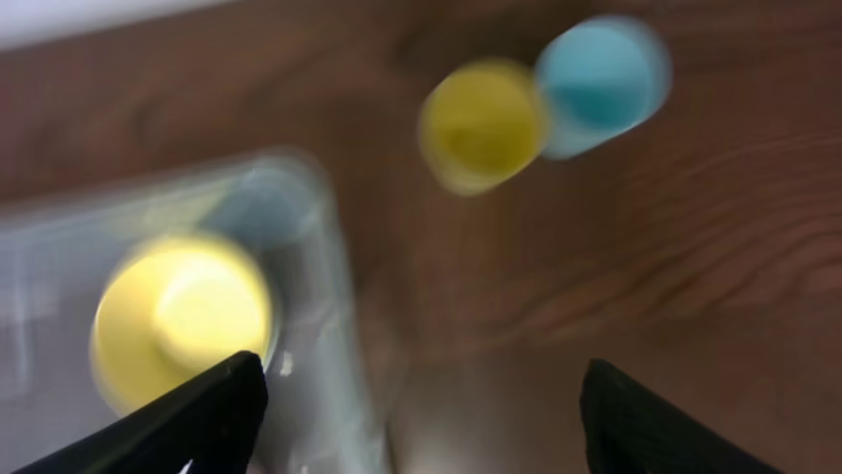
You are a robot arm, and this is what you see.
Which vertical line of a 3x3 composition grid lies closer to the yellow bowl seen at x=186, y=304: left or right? left
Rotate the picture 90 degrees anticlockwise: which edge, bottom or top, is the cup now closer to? top
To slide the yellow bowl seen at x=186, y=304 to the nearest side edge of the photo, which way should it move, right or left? left
